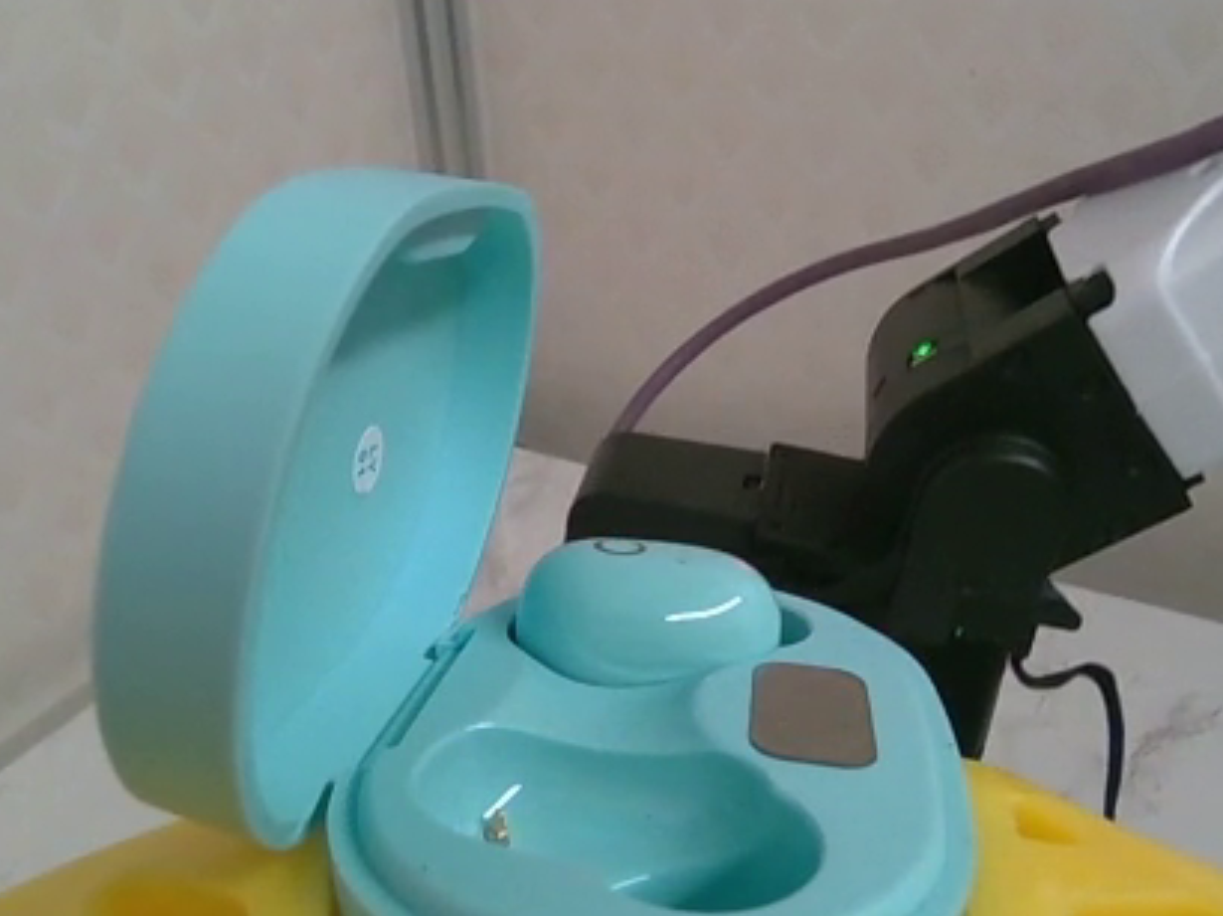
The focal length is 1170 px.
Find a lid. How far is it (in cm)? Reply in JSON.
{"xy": [314, 628], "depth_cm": 7.8}
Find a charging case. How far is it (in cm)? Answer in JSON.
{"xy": [654, 914], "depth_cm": 5.8}
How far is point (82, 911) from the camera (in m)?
0.064
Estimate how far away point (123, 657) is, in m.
0.054
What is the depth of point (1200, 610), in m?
0.737
